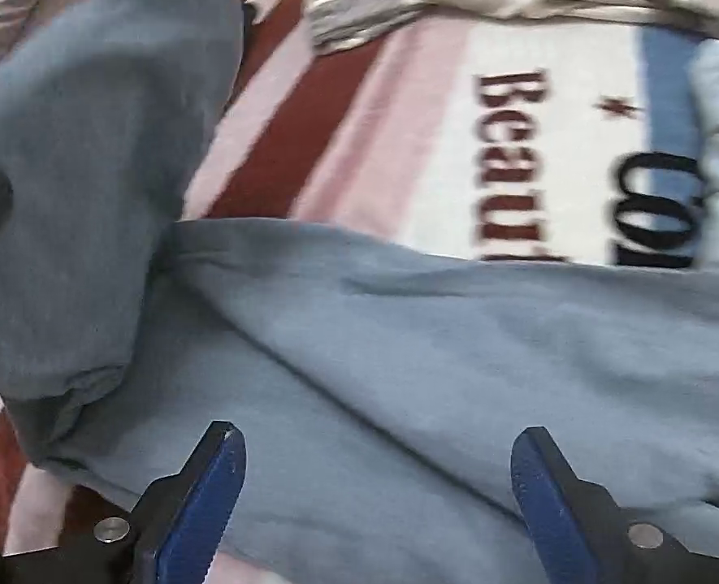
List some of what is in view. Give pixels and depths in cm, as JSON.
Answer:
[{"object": "pants", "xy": [581, 363], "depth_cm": 19.5}]

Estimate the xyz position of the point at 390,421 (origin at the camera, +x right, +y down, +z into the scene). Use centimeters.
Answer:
(1.3, 5.4, 20.3)

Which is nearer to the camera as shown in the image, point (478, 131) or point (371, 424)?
point (371, 424)

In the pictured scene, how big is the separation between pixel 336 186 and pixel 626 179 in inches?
7.00

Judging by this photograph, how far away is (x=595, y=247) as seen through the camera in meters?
0.233

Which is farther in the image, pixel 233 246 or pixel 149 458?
pixel 233 246

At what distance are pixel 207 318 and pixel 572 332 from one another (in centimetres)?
19.0

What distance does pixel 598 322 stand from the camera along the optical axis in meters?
0.200

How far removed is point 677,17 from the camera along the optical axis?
28.3 centimetres

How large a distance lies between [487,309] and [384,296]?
0.052 m

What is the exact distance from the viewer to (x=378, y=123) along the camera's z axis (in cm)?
33.9

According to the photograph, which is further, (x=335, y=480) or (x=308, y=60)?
(x=308, y=60)

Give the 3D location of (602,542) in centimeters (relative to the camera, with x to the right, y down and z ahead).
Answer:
(4.0, 4.1, 6.8)

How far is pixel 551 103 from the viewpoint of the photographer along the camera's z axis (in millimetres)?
295

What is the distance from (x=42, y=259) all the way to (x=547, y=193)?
9.85 inches

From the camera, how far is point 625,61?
292 millimetres

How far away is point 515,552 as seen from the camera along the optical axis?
0.149m

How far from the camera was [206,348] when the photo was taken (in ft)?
0.863
